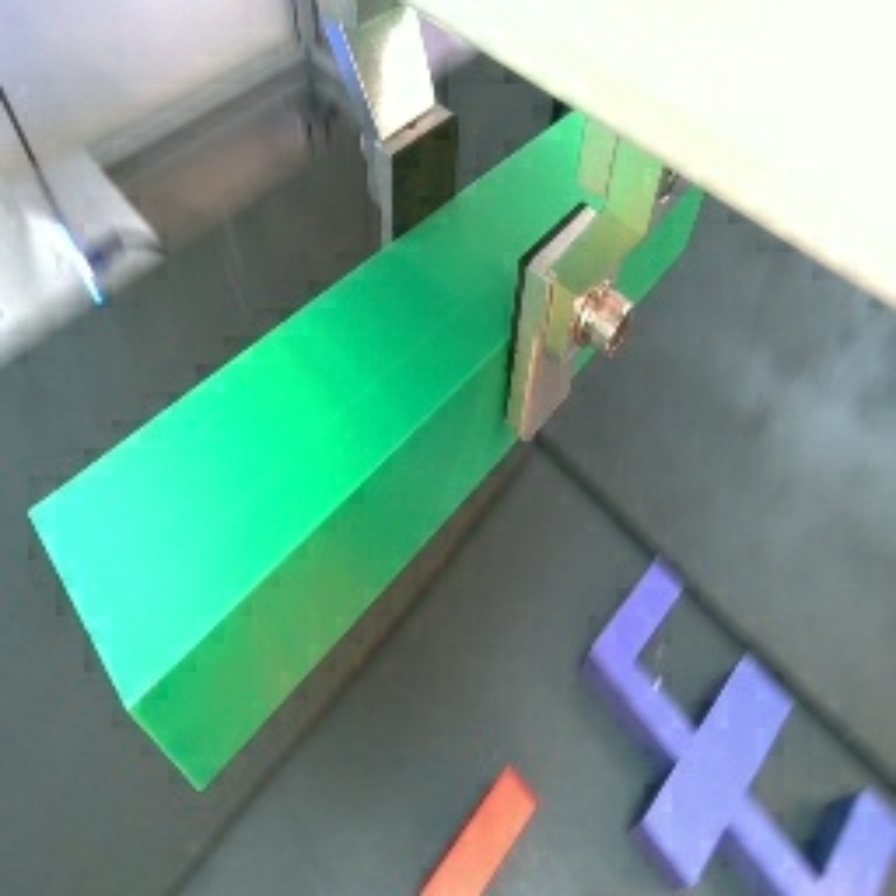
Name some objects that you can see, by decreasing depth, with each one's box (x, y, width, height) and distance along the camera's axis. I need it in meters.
1. purple plastic block: [584, 560, 312, 336], 0.285 m
2. red block: [420, 766, 116, 130], 0.279 m

